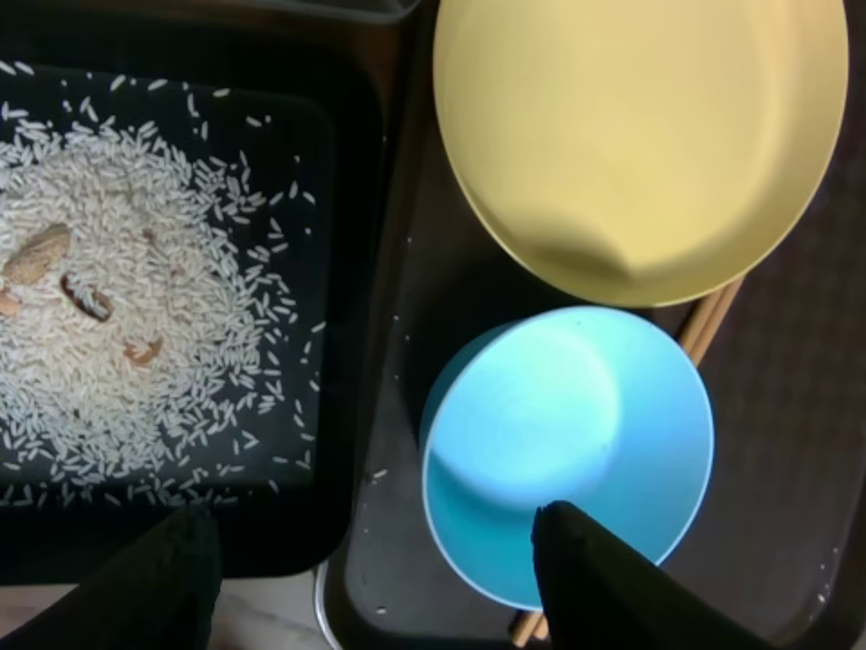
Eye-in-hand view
the black tray at (827, 354) left/right from fingers (meters) = 0.231 right
gripper-frame in-plane fingertip move to the round yellow plate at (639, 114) (meters) = 0.116 right and 0.043 up
the round yellow plate observed depth (meters) = 0.253
lateral correction for the light blue bowl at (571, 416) (meters) = 0.092 right
